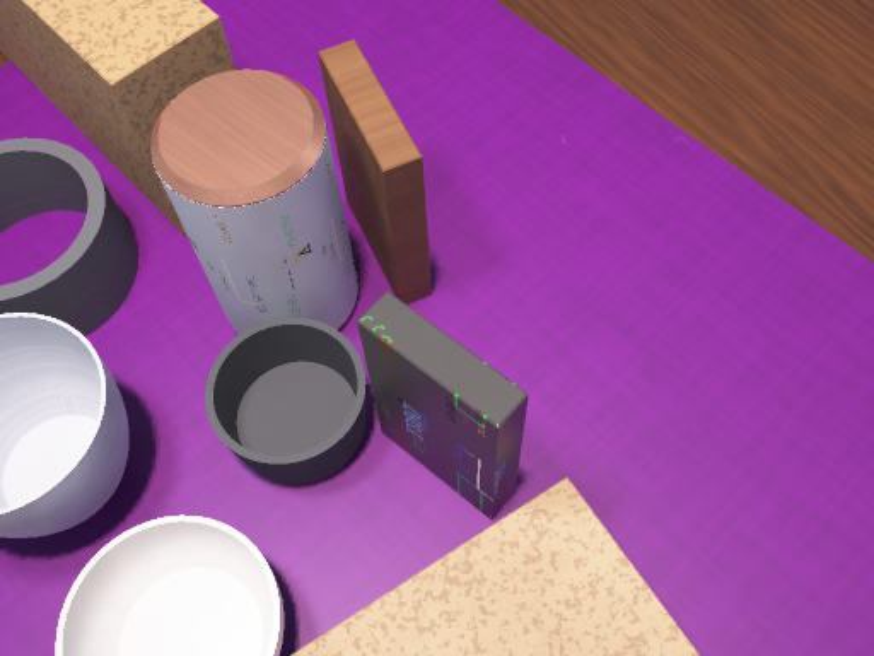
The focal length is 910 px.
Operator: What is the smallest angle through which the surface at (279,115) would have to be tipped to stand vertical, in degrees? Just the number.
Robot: 90
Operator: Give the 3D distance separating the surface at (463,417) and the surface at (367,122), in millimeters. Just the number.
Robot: 126
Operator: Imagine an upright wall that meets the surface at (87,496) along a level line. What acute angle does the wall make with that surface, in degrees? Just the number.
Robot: 9
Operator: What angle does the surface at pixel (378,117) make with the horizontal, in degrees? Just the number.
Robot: 0
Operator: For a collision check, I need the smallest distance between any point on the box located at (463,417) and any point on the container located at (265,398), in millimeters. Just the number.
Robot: 4
